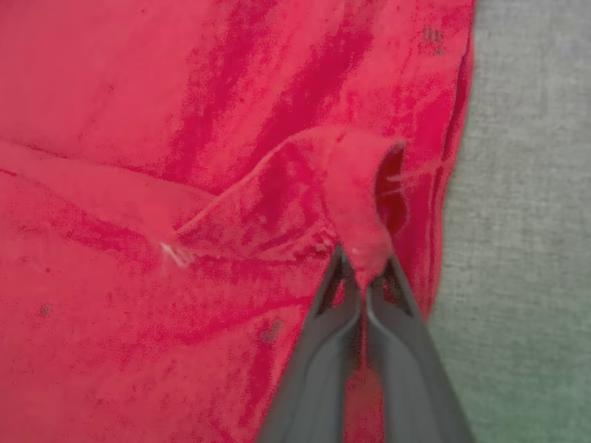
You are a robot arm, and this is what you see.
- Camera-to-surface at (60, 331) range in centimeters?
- Approximately 13.2 cm
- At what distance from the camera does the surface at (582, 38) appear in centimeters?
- Approximately 12.0 cm
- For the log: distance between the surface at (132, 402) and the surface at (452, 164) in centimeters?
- Approximately 11.1 cm
